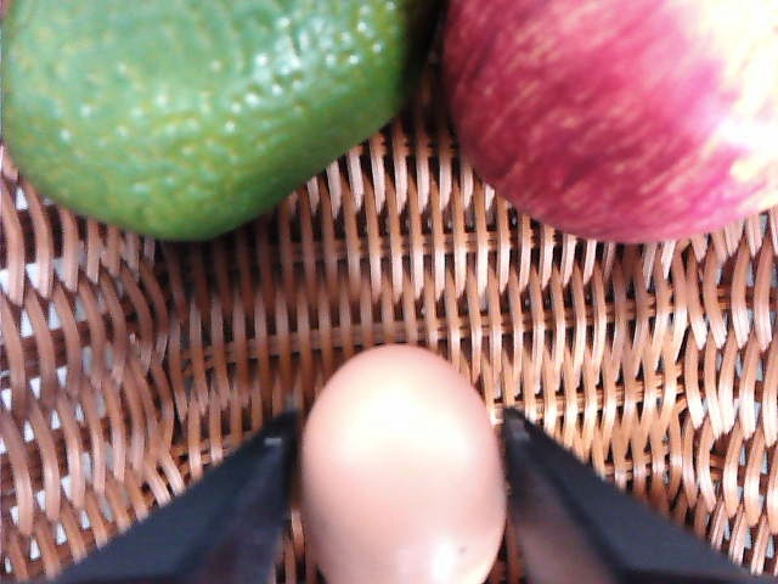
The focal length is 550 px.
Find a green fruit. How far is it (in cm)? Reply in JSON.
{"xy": [165, 118], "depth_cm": 7.8}
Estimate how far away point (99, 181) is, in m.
0.084
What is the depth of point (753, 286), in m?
0.126
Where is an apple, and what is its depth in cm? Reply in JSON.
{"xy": [620, 118], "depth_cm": 7.0}
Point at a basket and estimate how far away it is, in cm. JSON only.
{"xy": [150, 352], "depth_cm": 12.8}
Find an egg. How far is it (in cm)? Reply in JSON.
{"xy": [401, 462], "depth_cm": 9.6}
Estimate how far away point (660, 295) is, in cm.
13.8
